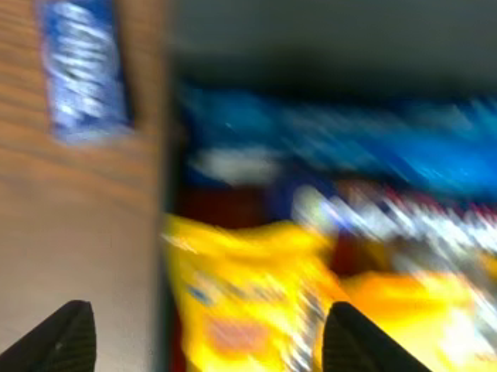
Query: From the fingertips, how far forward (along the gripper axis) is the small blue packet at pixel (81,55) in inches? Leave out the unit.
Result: 6.5
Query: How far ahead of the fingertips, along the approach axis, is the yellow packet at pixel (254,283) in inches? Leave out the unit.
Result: 2.9
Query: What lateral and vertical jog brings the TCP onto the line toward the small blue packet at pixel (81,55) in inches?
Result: 2.5 left and 0.7 up
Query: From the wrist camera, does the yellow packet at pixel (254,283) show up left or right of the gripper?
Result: right
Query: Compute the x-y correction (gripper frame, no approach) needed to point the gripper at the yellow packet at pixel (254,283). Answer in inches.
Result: 0.8 right and 2.0 down
